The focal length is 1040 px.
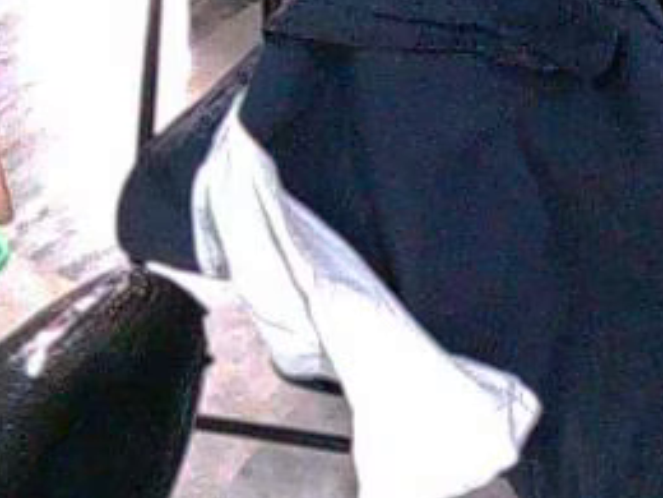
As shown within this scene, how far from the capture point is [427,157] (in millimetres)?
327

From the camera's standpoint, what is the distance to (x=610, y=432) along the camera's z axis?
0.330 meters

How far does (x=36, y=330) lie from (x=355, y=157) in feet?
0.853

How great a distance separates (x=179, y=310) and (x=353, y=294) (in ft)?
0.776

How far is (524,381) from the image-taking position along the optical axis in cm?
34.2

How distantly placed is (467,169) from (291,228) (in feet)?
0.195

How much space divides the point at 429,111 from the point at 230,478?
0.734 metres

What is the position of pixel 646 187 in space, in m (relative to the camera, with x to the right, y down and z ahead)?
(0.095, -0.018, 0.303)

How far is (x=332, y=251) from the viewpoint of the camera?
1.126 ft

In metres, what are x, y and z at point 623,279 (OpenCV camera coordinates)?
(0.092, 0.010, 0.316)

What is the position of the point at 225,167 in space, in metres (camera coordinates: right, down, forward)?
(-0.032, -0.026, 0.334)

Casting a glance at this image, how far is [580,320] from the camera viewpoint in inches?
12.96

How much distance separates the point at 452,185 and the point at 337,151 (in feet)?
0.133

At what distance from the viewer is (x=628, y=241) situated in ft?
1.021

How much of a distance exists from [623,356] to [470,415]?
5.3 centimetres

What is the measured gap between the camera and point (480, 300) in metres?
0.339

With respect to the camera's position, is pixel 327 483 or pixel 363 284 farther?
pixel 327 483

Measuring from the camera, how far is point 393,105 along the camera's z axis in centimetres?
32.5

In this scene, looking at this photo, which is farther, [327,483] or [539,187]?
[327,483]

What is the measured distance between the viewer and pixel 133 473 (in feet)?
0.292
